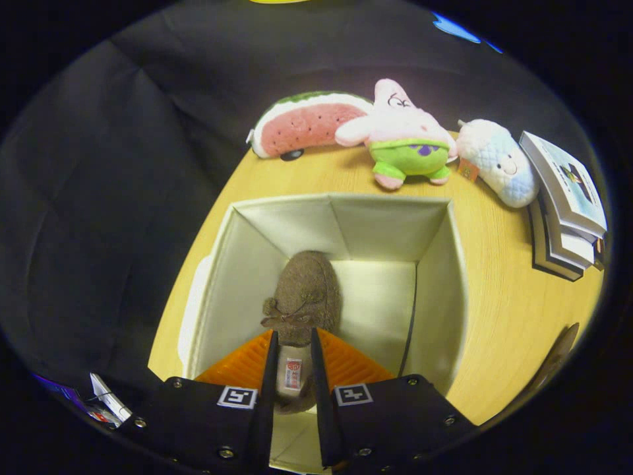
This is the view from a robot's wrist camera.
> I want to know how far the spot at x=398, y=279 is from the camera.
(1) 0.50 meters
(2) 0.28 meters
(2) 0.28 meters
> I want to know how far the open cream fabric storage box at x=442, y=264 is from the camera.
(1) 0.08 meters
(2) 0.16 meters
(2) 0.16 meters
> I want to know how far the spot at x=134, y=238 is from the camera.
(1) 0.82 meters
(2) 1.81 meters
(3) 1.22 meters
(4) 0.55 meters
(4) 0.55 meters
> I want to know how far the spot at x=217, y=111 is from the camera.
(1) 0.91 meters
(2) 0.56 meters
(2) 0.56 meters
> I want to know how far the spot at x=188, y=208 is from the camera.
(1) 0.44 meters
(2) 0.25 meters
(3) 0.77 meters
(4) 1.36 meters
(3) 0.77 meters
